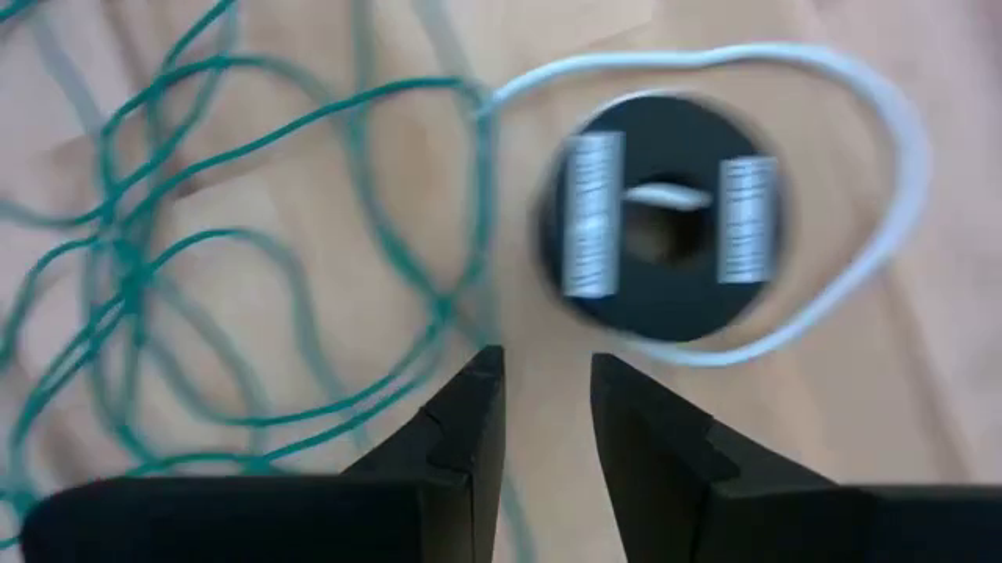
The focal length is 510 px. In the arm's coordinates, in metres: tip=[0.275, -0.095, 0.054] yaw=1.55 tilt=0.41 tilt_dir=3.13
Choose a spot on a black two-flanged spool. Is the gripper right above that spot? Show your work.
Black two-flanged spool: at (655, 143)
Where the gripper would land: (536, 348)
Error right in the picture ~ 0.031 m
Error up in the picture ~ 0.059 m
Picture right, in the arm's axes = (cos(yaw), sin(yaw)) = (cos(1.55), sin(1.55)) = (0.021, 1.000)
Picture up, in the arm's axes = (-sin(yaw), cos(yaw)) = (-1.000, 0.021)
Move = error right * picture right + error up * picture up = 0.031 * (0.021, 1.000) + 0.059 * (-1.000, 0.021) = (-0.058, 0.032) m
Goal = tip + move = (0.275, -0.095) + (-0.058, 0.032) = (0.217, -0.063) m
Distance to move = sqrt((-0.058)**2 + 0.032**2) = 0.066 m
Lined up (within 0.02 m)? 0.066 >= 0.02, so no
